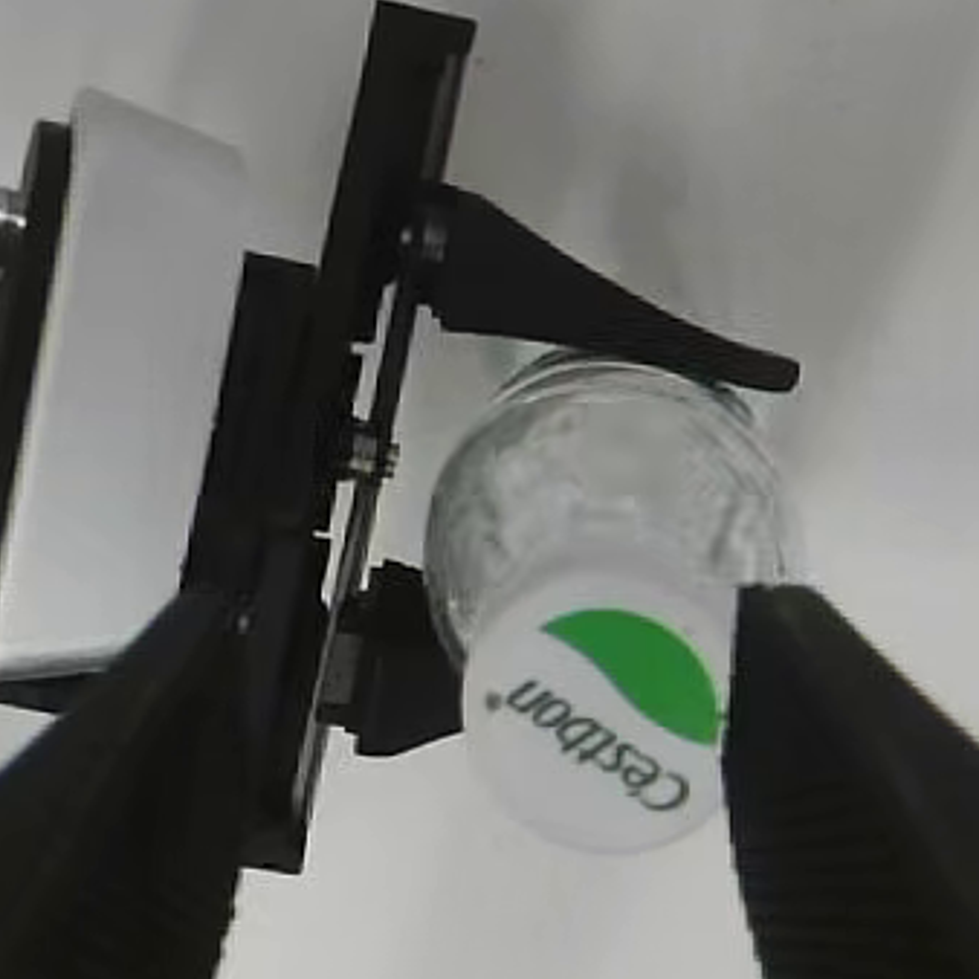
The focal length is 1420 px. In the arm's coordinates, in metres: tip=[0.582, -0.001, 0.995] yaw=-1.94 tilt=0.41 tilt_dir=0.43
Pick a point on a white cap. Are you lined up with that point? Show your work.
White cap: at (595, 679)
Going straight down, the gripper lands at: (586, 579)
Error right in the picture ≈ 0.002 m
Error up in the picture ≈ -0.011 m
Picture right, in the arm's axes = (cos(yaw), sin(yaw)) = (cos(-1.94), sin(-1.94)) = (-0.361, -0.933)
Picture up, in the arm's axes = (-sin(yaw), cos(yaw)) = (0.933, -0.361)
Move = error right × picture right + error up × picture up = 0.002 × (-0.361, -0.933) + (-0.011) × (0.933, -0.361) = (-0.011, 0.002) m
New position = tip + move = (0.582, -0.001) + (-0.011, 0.002) = (0.571, 0.001) m
Length of the move = √((-0.011)² + 0.002²) = 0.011 m
Lined up (within 0.02 m)? 0.011 < 0.02, so yes
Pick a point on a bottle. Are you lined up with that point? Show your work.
Bottle: at (606, 505)
Going straight down, the gripper lands at: (586, 579)
Error right in the picture ≈ -0.009 m
Error up in the picture ≈ -0.005 m (measured in the arm's xy plane; from this camera angle, the point appears above the landing spot)
Picture right, in the arm's axes = (cos(yaw), sin(yaw)) = (cos(-1.94), sin(-1.94)) = (-0.361, -0.933)
Picture up, in the arm's axes = (-sin(yaw), cos(yaw)) = (0.933, -0.361)
Move = error right × picture right + error up × picture up = -0.009 × (-0.361, -0.933) + (-0.005) × (0.933, -0.361) = (-0.001, 0.010) m
New position = tip + move = (0.582, -0.001) + (-0.001, 0.010) = (0.581, 0.009) m
Length of the move = √((-0.001)² + 0.010²) = 0.010 m
Lined up (within 0.02 m)? 0.010 < 0.02, so yes
